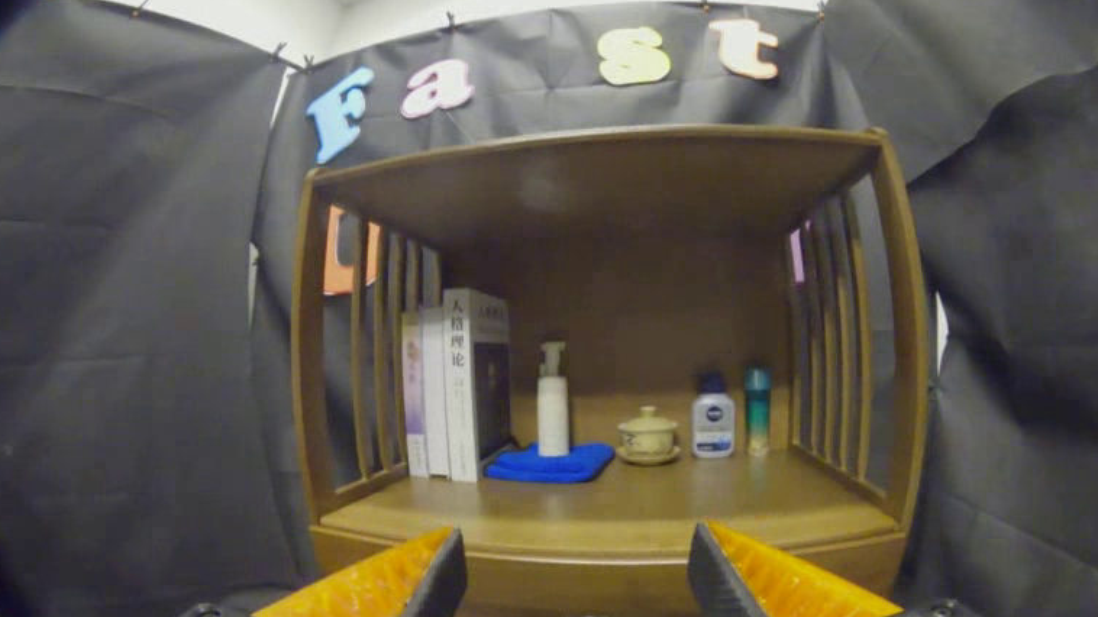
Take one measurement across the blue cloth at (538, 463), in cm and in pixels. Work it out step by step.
True span ≈ 15.2 cm
Edges: (490, 465), (607, 462)
Span in pixels = √((607 - 490)² + (465 - 462)²) = 117 px
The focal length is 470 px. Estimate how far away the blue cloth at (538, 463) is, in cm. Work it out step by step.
Depth = focal length · true span / span in pixels = 470 · 15.2 / 117 = 61.1 cm
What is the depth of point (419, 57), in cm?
122.7
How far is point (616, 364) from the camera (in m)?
0.70
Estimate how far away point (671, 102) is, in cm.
110.0
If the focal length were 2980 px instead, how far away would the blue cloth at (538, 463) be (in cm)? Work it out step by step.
Depth = focal length · true span / span in pixels = 2980 · 15.2 / 117 = 387.1 cm
